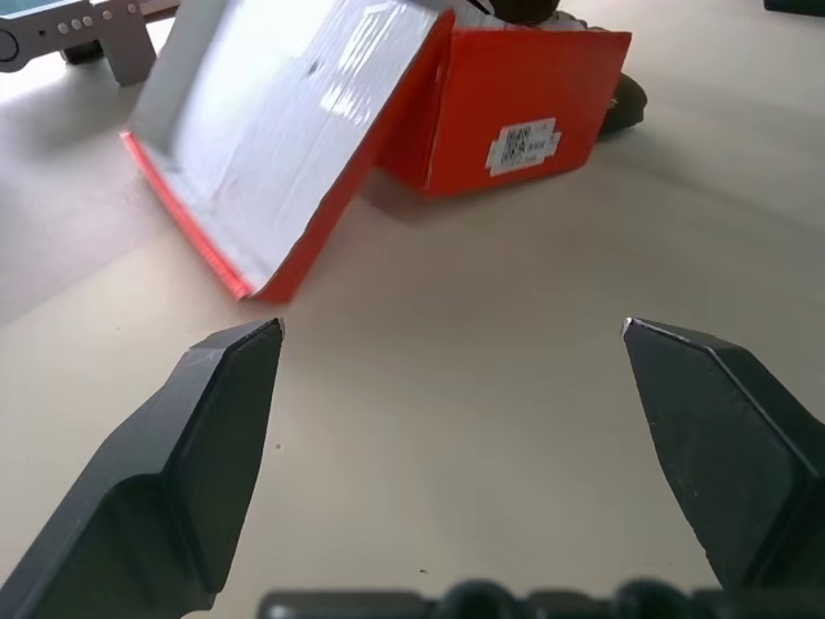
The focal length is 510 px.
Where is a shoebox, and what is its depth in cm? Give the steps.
Position in the image: (511, 108)
Endpoints: (493, 186), (514, 27)
Apparent span = √((514 − 493)² + (186 − 27)²) = 160 px
True span ≈ 7.8 cm
Depth = focal length × true span / apparent span = 510 × 7.8 / 160 = 24.9 cm
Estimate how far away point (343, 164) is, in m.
0.209
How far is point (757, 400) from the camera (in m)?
0.068
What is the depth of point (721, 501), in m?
0.073
